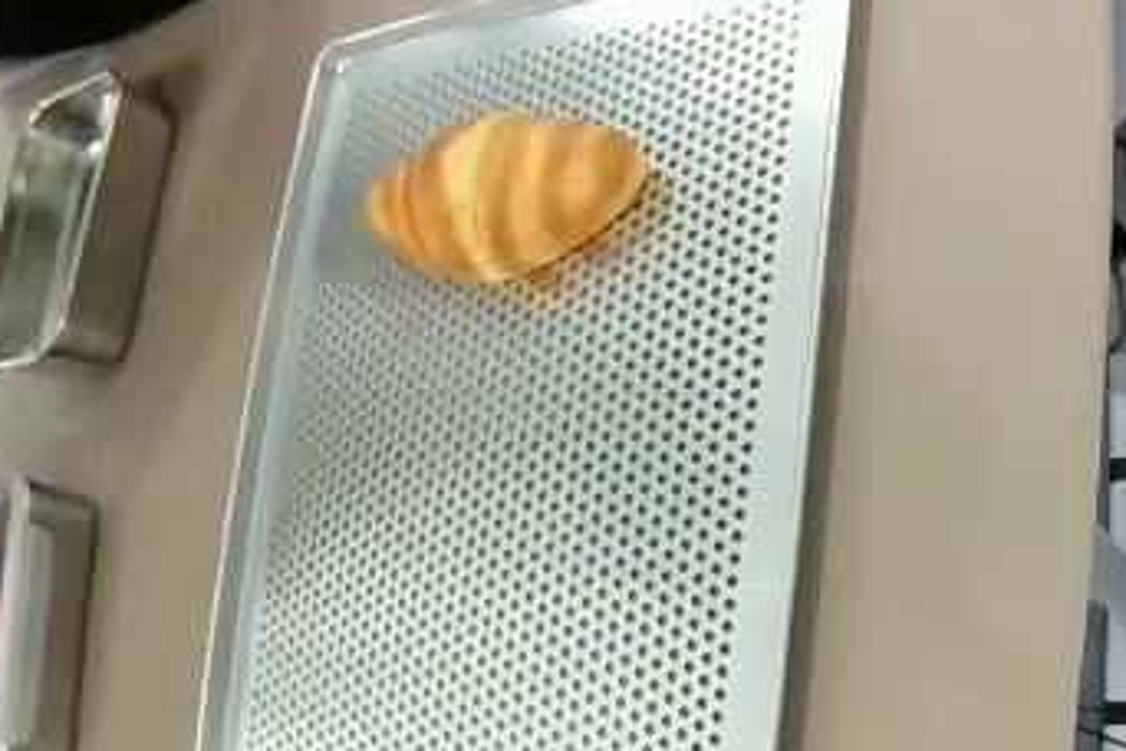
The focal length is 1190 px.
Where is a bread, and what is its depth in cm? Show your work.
Location: (498, 195)
Edge pixels: (503, 113), (503, 284)
Span in pixels = 284 - 113 = 171 px
Real span ≈ 7.1 cm
Distance from the camera = focal length * real span / span in pixels = 1190 * 7.1 / 171 = 49.4 cm
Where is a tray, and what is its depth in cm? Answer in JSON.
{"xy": [528, 597], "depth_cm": 47.5}
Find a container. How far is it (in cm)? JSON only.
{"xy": [14, 643], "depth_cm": 57.7}
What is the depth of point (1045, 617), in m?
0.374
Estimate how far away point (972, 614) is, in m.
0.386
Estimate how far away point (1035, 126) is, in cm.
40.2
